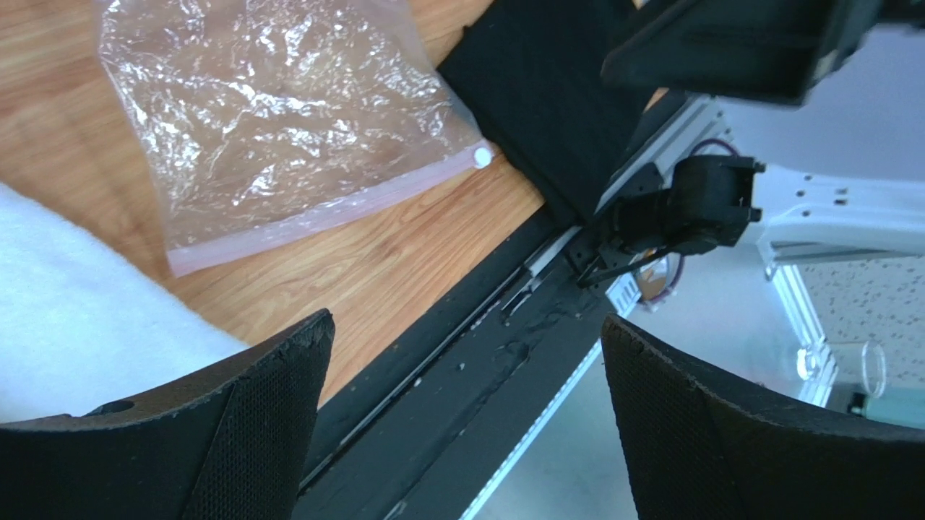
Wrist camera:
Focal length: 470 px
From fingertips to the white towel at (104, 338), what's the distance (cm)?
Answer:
19.5 cm
